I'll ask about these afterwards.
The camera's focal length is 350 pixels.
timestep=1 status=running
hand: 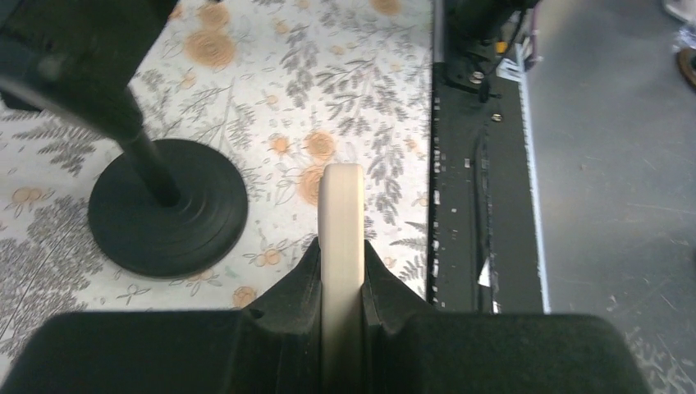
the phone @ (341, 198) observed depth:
3.9 inches.
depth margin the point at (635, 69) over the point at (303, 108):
7.8 inches.
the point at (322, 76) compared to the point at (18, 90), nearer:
The point at (18, 90).
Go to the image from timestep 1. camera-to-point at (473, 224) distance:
14.1 inches.
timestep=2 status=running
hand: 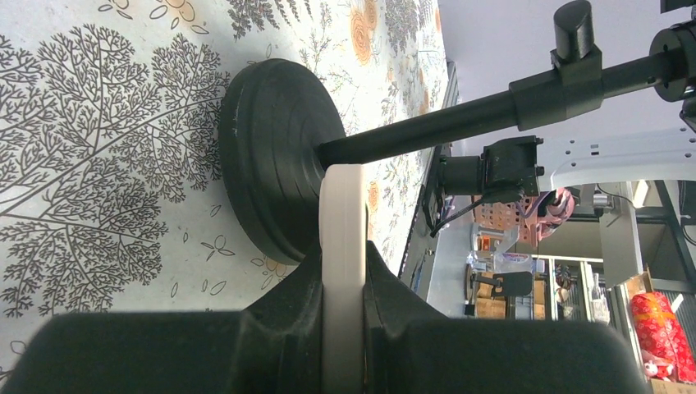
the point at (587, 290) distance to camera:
144.9 inches.
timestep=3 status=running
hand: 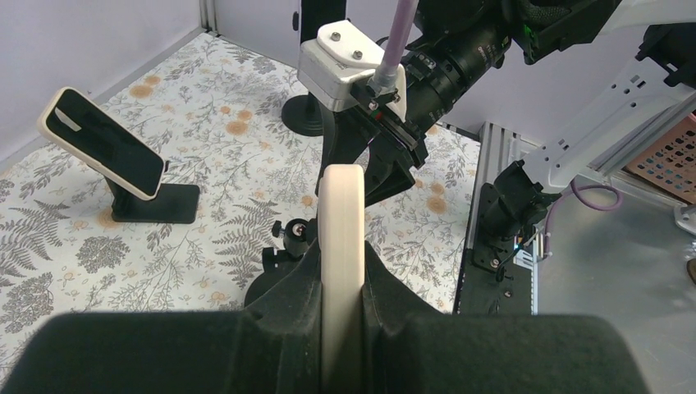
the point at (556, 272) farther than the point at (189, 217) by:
3.4 inches.
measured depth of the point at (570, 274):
24.6 inches.
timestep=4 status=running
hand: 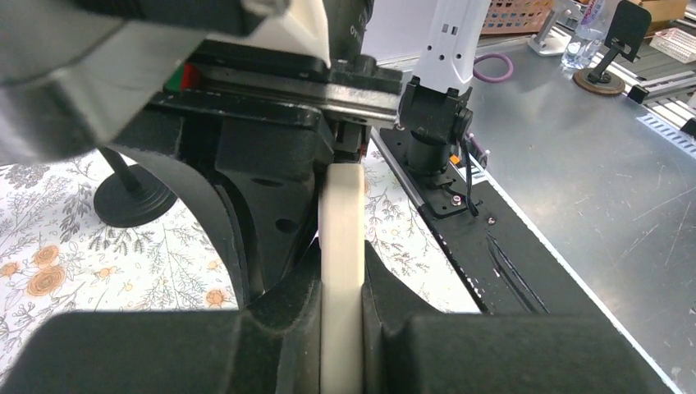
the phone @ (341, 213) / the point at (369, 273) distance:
0.8 inches.
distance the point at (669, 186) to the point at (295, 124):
26.2 inches.
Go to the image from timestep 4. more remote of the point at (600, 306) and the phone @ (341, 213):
The point at (600, 306).
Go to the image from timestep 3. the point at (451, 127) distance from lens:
33.3 inches.
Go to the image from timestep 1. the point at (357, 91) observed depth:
14.7 inches.
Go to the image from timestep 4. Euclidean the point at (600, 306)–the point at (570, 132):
13.0 inches.
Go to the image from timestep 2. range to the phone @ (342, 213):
3.9 inches.
